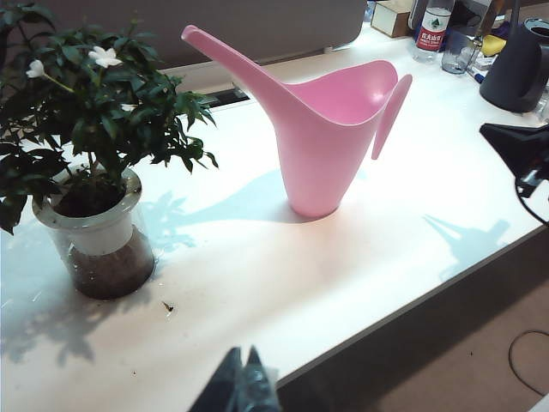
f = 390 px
how much further back is the spot at [186, 64] compared to the spot at [215, 251]
Report lengths in centimetres.
31.2 cm

What is the depth value of the spot at [456, 21]? Report lengths in centimetres.
112.7 cm

For the log: distance between the spot at [76, 266] and the spot at [529, 386]? Report lengths in centimetres.
128.3 cm

Tell me how far it is between the spot at [186, 64] and the spot at [427, 54]. Report lengths in centimetres.
66.6 cm

